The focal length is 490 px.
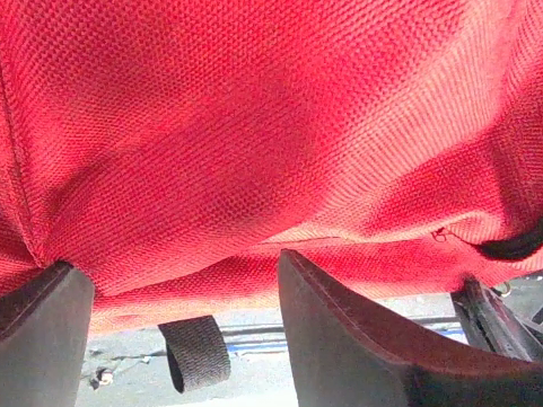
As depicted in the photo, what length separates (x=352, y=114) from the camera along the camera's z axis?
0.118 metres

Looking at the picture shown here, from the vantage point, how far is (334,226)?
0.495 ft

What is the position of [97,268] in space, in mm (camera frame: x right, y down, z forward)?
(-47, 18, 125)

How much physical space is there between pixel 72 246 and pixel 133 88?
0.153 feet

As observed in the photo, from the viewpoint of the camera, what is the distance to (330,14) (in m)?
0.104

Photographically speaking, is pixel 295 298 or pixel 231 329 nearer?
pixel 295 298

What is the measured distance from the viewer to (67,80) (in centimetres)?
10.0

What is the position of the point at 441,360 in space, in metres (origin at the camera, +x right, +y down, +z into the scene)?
(0.023, 0.021, 0.071)

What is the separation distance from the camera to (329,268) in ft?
0.569

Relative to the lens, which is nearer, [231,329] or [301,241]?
[301,241]

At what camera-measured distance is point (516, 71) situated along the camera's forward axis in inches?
5.66

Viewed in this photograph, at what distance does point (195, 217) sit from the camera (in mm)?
123

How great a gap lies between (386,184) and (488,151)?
3.7 cm

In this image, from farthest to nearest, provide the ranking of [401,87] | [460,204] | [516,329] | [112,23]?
[516,329]
[460,204]
[401,87]
[112,23]

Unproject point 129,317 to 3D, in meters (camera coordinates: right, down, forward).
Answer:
(-0.050, 0.040, 0.165)

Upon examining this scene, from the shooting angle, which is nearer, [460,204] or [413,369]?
[413,369]

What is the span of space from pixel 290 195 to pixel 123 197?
0.042 m

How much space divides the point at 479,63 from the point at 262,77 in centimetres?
5.7

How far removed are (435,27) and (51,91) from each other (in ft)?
0.277

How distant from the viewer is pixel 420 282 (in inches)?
7.44

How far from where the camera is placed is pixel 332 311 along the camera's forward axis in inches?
3.83

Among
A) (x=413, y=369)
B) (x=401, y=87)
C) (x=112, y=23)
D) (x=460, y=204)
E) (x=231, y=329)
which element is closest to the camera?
(x=413, y=369)
